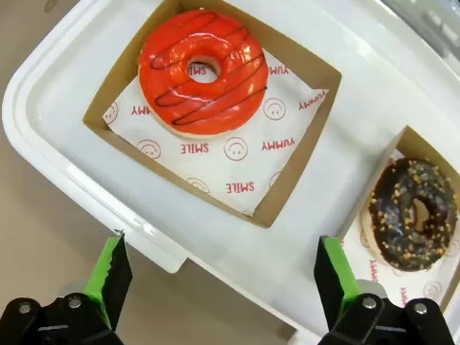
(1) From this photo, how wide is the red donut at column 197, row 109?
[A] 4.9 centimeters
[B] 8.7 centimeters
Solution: B
